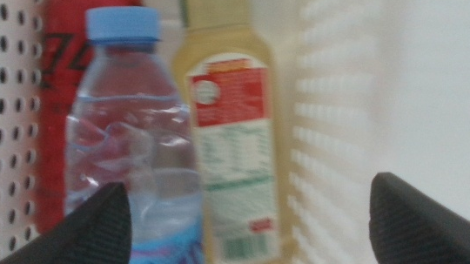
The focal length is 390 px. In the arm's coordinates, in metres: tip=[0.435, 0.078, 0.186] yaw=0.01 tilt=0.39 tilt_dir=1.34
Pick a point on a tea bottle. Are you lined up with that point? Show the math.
Tea bottle: at (227, 125)
Spot straight below the gripper: (232, 167)
Error right in the image ≈ -0.003 m
Error up in the image ≈ 0.023 m
Image right, in the arm's axes = (cos(yaw), sin(yaw)) = (cos(0.01), sin(0.01)) = (1.000, 0.010)
Image up, in the arm's axes = (-sin(yaw), cos(yaw)) = (-0.010, 1.000)
Move = error right * image right + error up * image up = -0.003 * (1.000, 0.010) + 0.023 * (-0.010, 1.000) = (-0.003, 0.023) m
New position = tip + move = (0.435, 0.078) + (-0.003, 0.023) = (0.432, 0.101) m
Length of the move = sqrt((-0.003)^2 + 0.023^2) = 0.023 m
Lined up (within 0.02 m)? 0.023 >= 0.02, so no
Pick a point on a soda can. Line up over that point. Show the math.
Soda can: at (62, 54)
Spot straight below the gripper: (232, 167)
Error right in the image ≈ -0.092 m
Error up in the image ≈ 0.065 m
Image right, in the arm's axes = (cos(yaw), sin(yaw)) = (cos(0.01), sin(0.01)) = (1.000, 0.010)
Image up, in the arm's axes = (-sin(yaw), cos(yaw)) = (-0.010, 1.000)
Move = error right * image right + error up * image up = -0.092 * (1.000, 0.010) + 0.065 * (-0.010, 1.000) = (-0.093, 0.064) m
New position = tip + move = (0.435, 0.078) + (-0.093, 0.064) = (0.342, 0.142) m
Length of the move = sqrt((-0.093)^2 + 0.064^2) = 0.113 m
Already lined up (within 0.02 m)? 0.113 >= 0.02, so no
